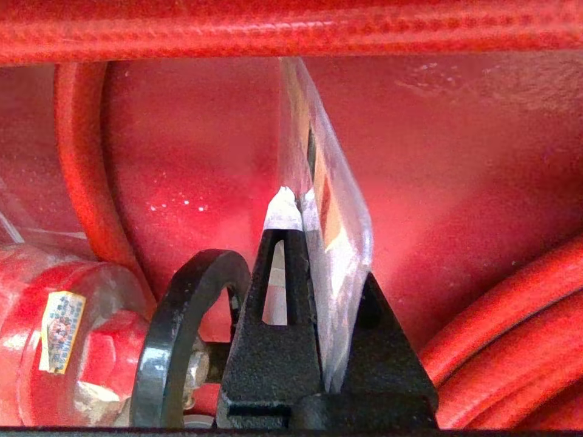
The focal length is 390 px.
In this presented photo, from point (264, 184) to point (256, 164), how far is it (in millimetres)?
13

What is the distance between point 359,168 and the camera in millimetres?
196

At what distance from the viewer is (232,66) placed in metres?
0.179

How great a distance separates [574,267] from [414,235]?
0.070m

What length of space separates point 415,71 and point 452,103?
2.2 cm

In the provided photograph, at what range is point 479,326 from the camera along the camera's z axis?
0.197m

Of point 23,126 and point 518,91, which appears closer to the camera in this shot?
point 518,91

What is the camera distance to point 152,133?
215 mm

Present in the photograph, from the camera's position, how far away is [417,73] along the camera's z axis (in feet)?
0.554

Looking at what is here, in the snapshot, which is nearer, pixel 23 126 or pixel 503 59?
pixel 503 59

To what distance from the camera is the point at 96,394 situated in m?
0.189

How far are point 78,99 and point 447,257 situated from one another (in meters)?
0.209

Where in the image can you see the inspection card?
(340, 242)

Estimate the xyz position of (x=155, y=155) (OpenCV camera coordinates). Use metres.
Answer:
(-0.079, -0.037, 0.223)

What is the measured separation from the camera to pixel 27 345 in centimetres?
16.1

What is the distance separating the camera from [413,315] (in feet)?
0.815

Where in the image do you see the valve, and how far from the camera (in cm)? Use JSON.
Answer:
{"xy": [0, 340], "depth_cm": 16.1}

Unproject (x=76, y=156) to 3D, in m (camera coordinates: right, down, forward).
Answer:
(-0.117, -0.034, 0.205)
